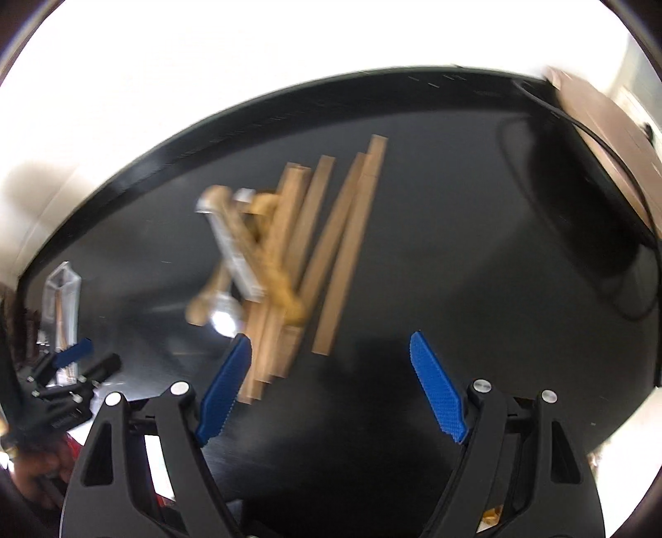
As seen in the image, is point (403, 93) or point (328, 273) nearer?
point (328, 273)

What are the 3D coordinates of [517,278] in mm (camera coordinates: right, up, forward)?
(201, -2, 220)

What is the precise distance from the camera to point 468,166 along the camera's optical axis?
0.876ft

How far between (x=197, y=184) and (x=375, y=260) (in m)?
0.282

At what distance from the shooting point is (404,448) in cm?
19.2

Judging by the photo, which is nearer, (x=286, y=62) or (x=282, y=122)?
(x=286, y=62)

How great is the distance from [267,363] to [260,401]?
0.136 feet

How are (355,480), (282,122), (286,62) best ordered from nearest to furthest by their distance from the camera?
(355,480), (286,62), (282,122)

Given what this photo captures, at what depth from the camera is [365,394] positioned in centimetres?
21.4

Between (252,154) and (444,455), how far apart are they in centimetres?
43.7

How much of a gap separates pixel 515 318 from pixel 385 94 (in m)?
0.354

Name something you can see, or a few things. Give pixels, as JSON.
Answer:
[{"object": "clear tray", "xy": [62, 298]}]

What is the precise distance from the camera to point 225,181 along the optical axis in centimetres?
31.3

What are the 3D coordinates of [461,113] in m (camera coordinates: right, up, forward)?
(0.203, 0.255, 0.298)

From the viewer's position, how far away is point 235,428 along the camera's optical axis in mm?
216

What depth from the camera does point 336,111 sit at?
0.326 m

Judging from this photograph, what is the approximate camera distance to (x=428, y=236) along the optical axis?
249mm

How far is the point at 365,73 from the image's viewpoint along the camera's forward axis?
0.277m
